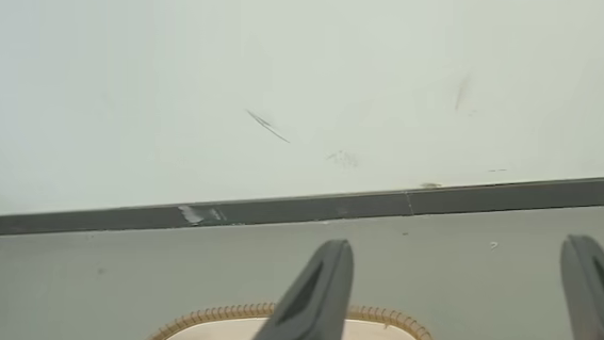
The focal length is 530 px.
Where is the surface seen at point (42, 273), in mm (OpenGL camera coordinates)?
(-406, -168, -928)

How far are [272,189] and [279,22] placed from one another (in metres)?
0.259

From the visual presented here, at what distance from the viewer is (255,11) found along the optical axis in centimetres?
59.0

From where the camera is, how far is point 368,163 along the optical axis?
0.685 m

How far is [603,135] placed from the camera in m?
0.538

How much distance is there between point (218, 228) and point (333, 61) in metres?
0.366

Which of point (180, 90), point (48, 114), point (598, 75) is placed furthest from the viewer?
point (48, 114)

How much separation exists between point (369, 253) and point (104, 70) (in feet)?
1.286

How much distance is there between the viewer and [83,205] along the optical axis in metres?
0.941

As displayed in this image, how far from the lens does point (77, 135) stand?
0.826 metres

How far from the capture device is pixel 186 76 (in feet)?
2.240

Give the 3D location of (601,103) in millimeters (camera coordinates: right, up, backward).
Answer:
(311, 74, -514)

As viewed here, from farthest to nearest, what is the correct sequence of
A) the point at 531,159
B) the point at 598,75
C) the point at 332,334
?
1. the point at 531,159
2. the point at 598,75
3. the point at 332,334

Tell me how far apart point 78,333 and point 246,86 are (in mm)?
421

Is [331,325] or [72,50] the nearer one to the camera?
[331,325]

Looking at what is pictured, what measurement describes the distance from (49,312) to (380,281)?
0.503 meters

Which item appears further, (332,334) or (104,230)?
(104,230)

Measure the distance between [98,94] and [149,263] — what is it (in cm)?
25.6

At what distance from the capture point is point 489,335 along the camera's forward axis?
531mm

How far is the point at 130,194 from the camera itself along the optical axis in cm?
88.2

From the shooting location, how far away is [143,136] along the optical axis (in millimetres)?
785

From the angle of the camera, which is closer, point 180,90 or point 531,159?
point 531,159

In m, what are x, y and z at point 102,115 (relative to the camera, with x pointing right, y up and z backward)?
(-0.255, 0.068, -0.780)
